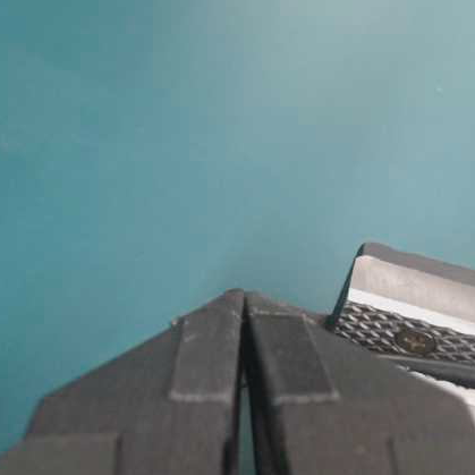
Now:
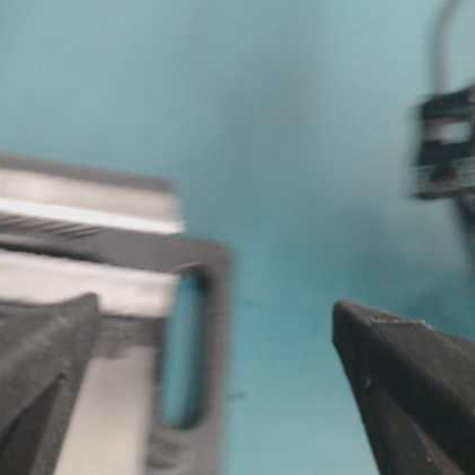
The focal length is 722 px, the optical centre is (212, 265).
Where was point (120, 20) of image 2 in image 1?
out of view
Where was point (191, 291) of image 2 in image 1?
out of view
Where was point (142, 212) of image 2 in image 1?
out of view
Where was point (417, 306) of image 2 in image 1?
out of view
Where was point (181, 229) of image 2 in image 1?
out of view
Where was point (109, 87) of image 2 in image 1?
out of view
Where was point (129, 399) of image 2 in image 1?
out of view
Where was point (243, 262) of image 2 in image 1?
out of view
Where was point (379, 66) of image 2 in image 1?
out of view
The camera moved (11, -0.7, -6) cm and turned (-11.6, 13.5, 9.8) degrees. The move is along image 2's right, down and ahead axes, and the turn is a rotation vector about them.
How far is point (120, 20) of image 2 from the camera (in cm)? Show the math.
Match in image 1: out of view, so can't triangulate
Depth by eye ≈ 37.9 cm
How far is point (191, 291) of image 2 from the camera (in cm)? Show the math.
Match in image 1: out of view, so can't triangulate
Depth by eye ≈ 31.5 cm
